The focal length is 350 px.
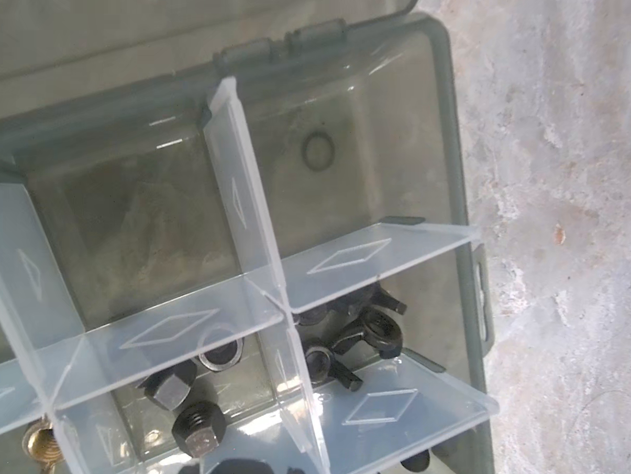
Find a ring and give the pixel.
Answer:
(219, 352)

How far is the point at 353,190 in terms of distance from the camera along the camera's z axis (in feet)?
0.582

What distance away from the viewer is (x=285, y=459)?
137 mm

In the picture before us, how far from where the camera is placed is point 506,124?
0.210 metres

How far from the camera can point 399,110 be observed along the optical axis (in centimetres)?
18.2

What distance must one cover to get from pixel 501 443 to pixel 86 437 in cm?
24.3

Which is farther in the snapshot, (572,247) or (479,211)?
(572,247)

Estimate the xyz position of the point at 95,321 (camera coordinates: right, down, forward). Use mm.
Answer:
(-93, 33, 130)

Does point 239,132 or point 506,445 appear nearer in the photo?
point 239,132

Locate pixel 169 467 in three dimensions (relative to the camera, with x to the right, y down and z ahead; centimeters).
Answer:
(-6.8, 10.1, 14.6)

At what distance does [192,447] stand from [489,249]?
0.594 feet

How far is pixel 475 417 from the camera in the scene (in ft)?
0.480

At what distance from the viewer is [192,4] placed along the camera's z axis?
0.139 metres

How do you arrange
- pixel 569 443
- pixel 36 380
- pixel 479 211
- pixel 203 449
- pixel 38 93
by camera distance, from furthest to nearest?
pixel 569 443
pixel 479 211
pixel 203 449
pixel 38 93
pixel 36 380

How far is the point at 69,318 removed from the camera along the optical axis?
11.8 centimetres

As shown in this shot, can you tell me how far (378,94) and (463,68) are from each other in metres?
0.047

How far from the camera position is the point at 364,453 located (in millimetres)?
135

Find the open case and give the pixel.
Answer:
(454, 176)

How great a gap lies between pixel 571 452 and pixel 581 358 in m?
0.064
